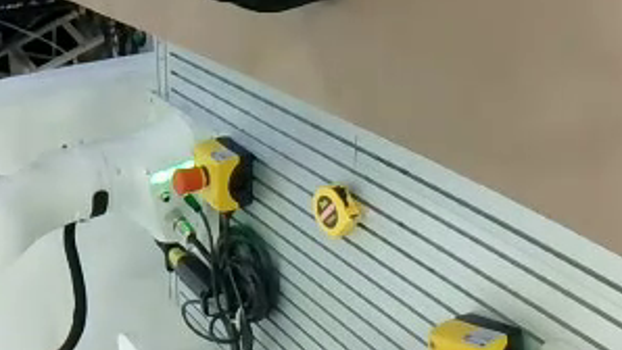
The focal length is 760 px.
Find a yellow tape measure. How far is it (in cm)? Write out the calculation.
Location: (335, 205)
Edges: (324, 186), (348, 235)
Span in pixels = √((348 − 324)² + (235 − 186)²) = 55 px
True span ≈ 6.3 cm
Distance from the camera = focal length × true span / span in pixels = 760 × 6.3 / 55 = 87.1 cm
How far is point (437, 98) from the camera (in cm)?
50.6
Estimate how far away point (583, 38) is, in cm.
38.9
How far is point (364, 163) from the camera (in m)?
0.824
